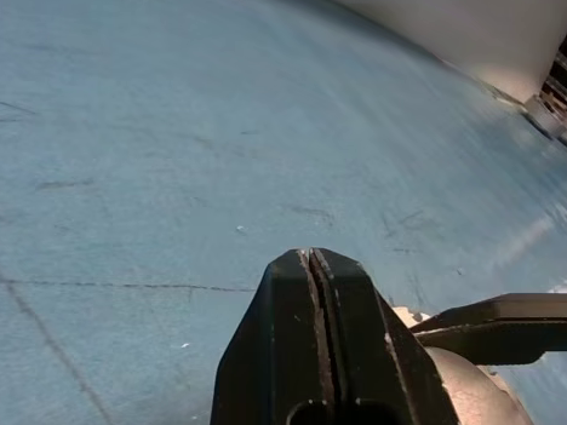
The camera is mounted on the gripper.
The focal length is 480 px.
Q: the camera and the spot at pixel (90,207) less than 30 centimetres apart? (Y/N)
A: Y
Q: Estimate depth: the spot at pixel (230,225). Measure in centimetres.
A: 20.5
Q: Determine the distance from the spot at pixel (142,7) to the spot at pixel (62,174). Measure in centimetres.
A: 18.2
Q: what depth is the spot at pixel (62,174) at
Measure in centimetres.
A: 17.1
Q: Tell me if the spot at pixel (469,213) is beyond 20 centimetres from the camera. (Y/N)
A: Y
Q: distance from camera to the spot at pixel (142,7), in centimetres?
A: 30.8
